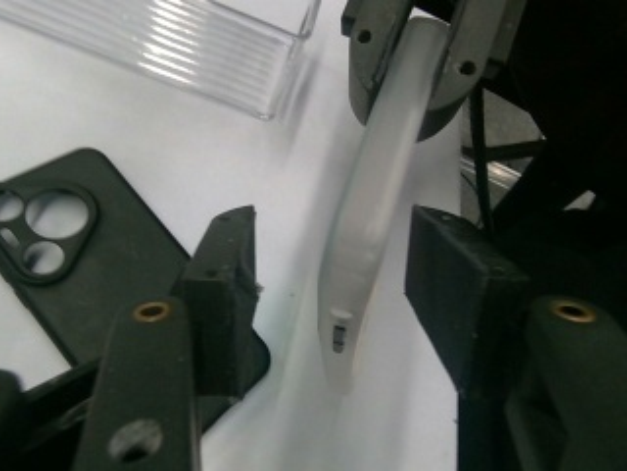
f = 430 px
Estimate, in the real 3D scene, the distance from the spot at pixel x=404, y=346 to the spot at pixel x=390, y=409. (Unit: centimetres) 3.9
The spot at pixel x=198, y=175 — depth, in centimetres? 26.7
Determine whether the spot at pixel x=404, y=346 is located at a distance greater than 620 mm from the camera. nope
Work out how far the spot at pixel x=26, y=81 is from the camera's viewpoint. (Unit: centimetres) 25.3
